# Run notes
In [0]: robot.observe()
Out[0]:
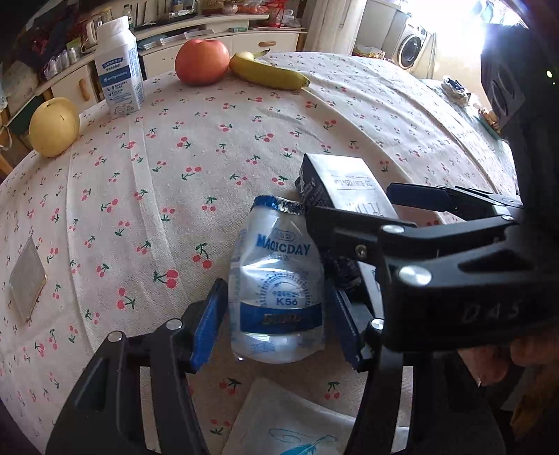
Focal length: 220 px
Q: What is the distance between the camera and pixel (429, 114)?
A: 30.8 cm.
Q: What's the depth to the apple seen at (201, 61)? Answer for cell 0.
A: 19.8 cm.
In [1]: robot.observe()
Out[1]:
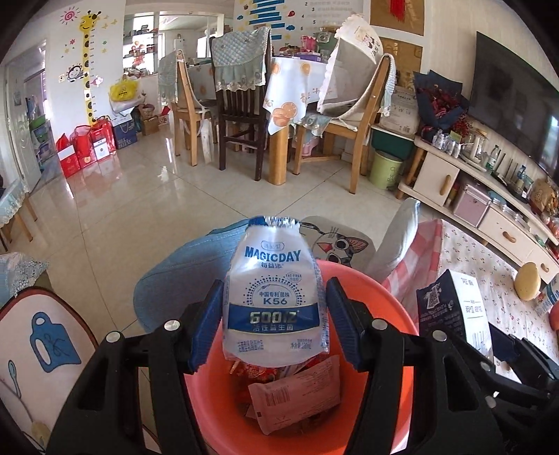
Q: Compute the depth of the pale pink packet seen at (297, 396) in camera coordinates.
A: 22.3 cm.
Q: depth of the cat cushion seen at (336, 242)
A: 58.7 cm.
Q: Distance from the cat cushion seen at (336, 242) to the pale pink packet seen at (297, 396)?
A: 43.3 cm.
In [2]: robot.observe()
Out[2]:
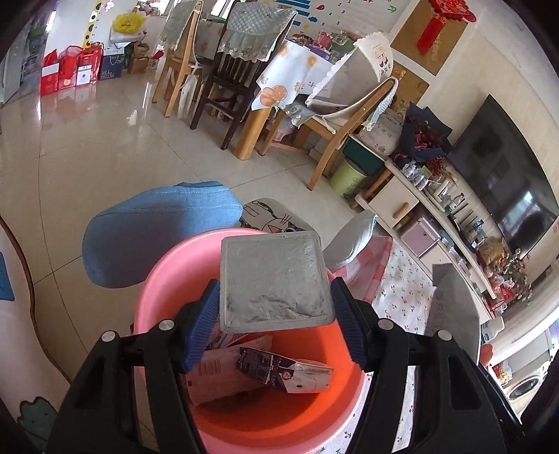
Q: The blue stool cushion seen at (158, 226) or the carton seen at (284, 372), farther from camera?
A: The blue stool cushion.
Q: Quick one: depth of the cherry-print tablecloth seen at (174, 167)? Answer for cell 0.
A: 16.2 cm.
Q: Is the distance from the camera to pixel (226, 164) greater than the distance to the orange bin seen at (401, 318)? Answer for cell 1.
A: Yes.
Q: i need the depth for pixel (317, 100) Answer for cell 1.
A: 97.7 cm.
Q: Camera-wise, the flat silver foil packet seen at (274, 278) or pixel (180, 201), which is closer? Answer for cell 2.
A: The flat silver foil packet seen at (274, 278).
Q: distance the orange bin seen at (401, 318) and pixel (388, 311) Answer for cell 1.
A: 1.8 cm.
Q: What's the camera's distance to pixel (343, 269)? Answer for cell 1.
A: 21.4 cm.
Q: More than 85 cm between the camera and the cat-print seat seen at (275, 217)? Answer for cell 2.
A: No.
